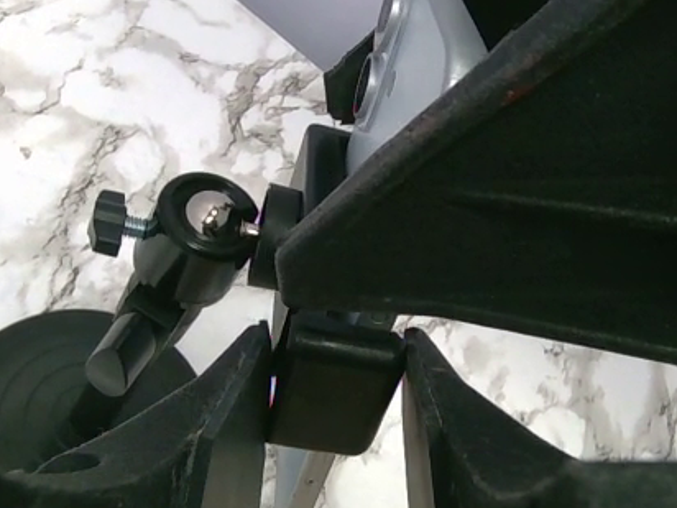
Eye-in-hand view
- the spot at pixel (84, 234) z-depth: 13.3 inches
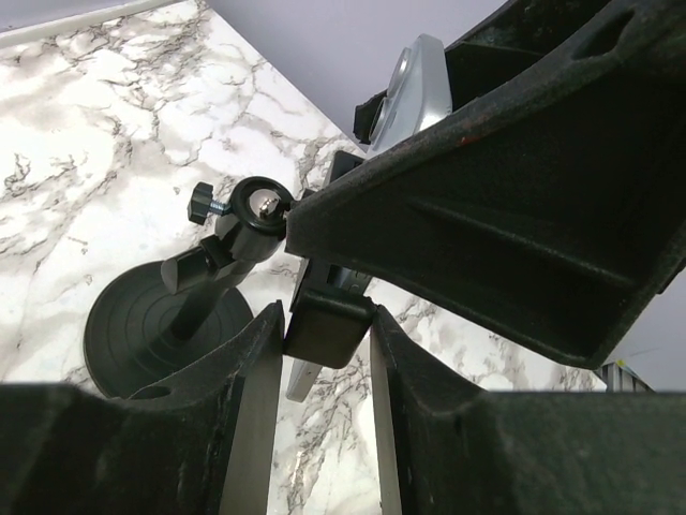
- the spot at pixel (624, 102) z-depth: 2.8 inches
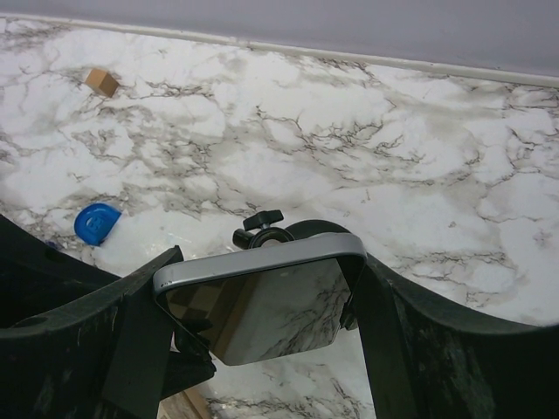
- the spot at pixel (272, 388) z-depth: 13.0 inches
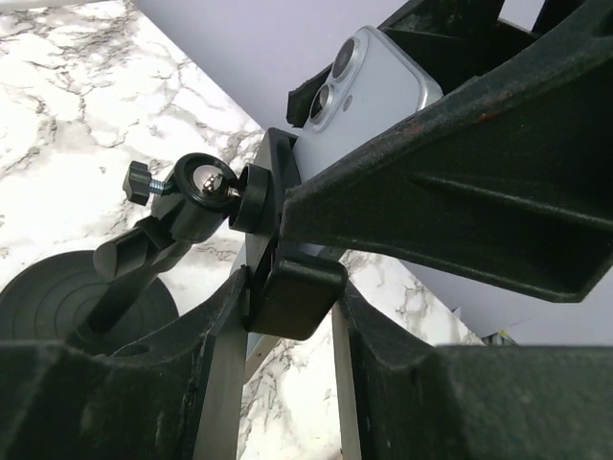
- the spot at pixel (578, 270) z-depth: 3.7 inches
